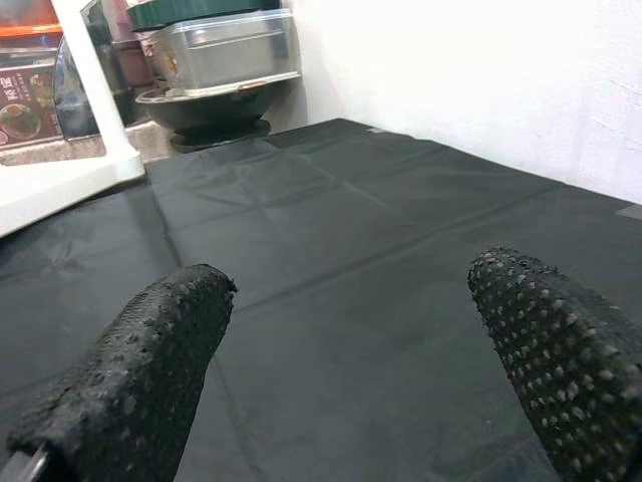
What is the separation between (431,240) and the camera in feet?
1.363

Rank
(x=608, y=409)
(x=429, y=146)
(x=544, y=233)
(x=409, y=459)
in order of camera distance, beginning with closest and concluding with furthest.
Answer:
(x=608, y=409) → (x=409, y=459) → (x=544, y=233) → (x=429, y=146)

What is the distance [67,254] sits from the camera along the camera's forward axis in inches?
18.91

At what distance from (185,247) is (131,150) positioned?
13.06 inches

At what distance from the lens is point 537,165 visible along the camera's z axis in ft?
1.847

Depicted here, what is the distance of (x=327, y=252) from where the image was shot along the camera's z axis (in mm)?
418

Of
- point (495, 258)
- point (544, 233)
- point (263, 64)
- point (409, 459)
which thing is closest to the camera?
point (495, 258)

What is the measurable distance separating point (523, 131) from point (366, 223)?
11.01 inches

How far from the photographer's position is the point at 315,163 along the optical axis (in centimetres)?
68.2

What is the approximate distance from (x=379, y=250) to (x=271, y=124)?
934mm

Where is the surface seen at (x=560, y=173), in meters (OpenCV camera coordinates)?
(0.307, -0.086, 0.540)

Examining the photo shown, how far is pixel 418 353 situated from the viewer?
28.0cm

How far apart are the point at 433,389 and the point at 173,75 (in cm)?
100.9

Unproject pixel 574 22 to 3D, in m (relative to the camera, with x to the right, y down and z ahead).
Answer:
(0.283, -0.246, 0.471)

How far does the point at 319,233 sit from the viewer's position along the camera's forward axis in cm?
45.7

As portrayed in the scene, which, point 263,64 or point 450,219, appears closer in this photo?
point 450,219

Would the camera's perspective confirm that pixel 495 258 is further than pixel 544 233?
No

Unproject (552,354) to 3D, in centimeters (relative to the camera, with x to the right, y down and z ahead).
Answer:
(3.9, 2.0, 7.2)

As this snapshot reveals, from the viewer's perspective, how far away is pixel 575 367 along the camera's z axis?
0.066m

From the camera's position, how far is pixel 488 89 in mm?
593

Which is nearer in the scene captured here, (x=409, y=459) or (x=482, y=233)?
(x=409, y=459)

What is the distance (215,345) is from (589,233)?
410 mm

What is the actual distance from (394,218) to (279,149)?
0.383m
